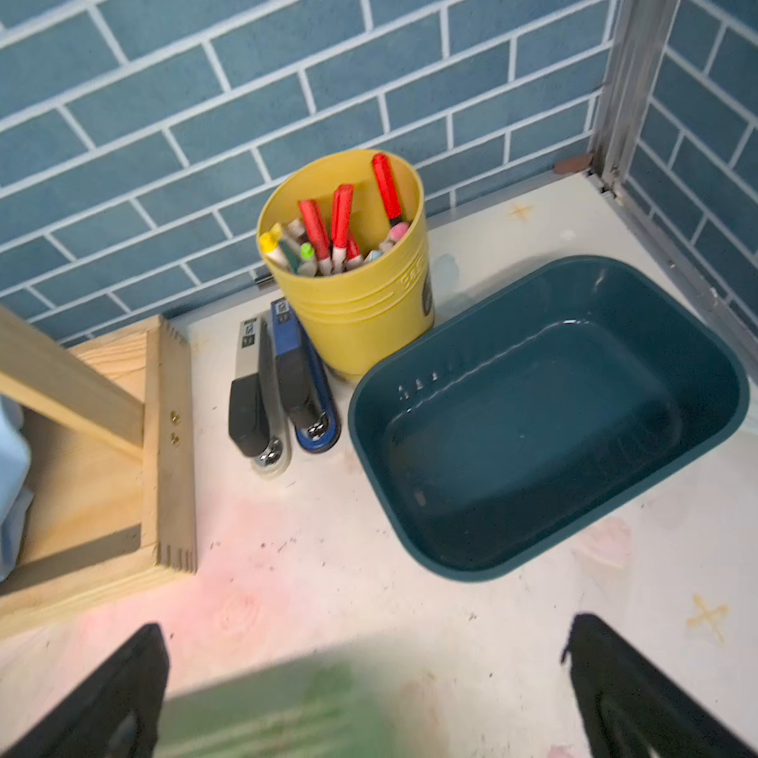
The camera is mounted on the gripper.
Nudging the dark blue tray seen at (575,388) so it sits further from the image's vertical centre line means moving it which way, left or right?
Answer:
Right.
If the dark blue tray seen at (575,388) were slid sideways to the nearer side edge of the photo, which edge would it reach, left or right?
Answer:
Right.
